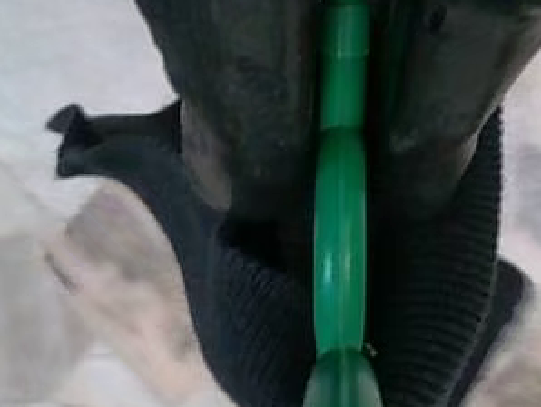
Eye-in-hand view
> Distance from camera to the spot at pixel (124, 322) minus distance to the spot at pixel (102, 31): what is it?
21.1 cm
> Tell me the distance between the camera and the spot at pixel (344, 60).
7.0 cm
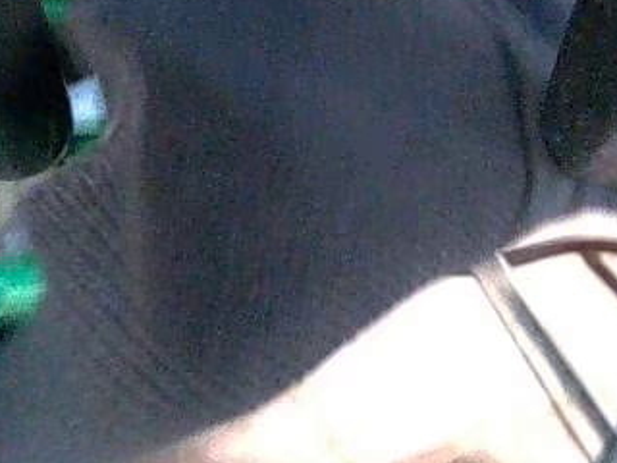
> Tell me the distance between the camera and the dark fabric seen at (278, 184).
8.7 cm
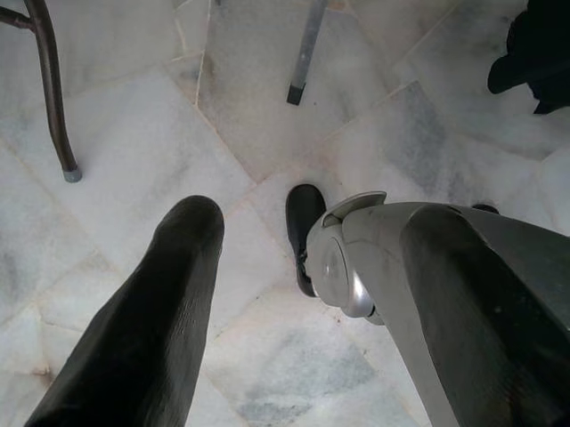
> Tell me the distance between the camera and the marble floor seen at (250, 106).
57.6 cm
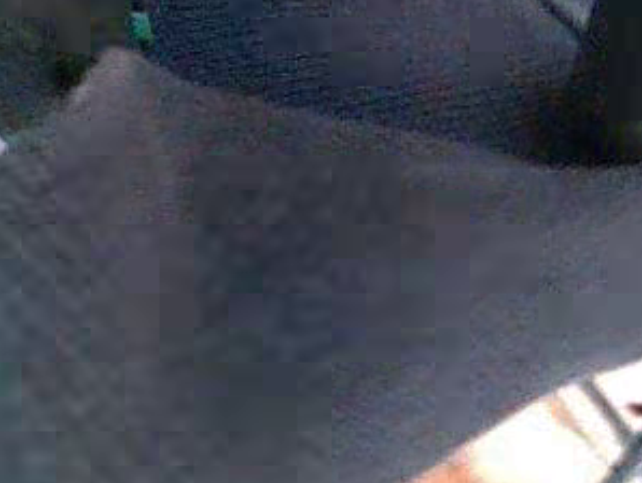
> Tell me the distance between the camera and the spot at pixel (52, 419).
6.2 cm
